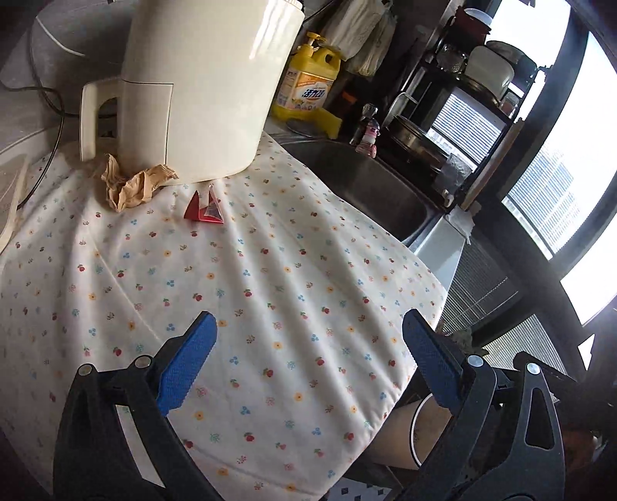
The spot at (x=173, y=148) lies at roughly 8.3 in from the camera.
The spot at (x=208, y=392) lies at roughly 5.5 in from the camera.
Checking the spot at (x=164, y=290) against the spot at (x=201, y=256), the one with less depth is the spot at (x=164, y=290).
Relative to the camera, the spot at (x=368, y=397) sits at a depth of 7.0 in.
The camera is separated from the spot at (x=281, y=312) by 8.2 in.
